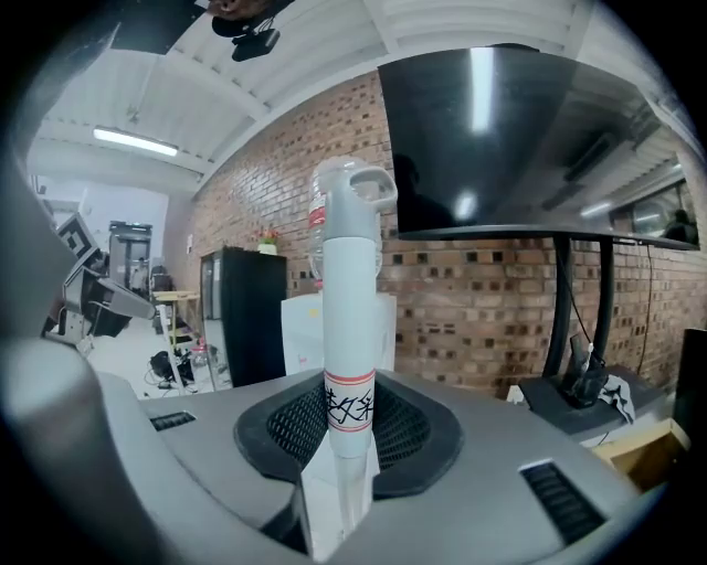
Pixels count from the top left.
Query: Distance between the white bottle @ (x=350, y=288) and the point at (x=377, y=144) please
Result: 104.6 centimeters
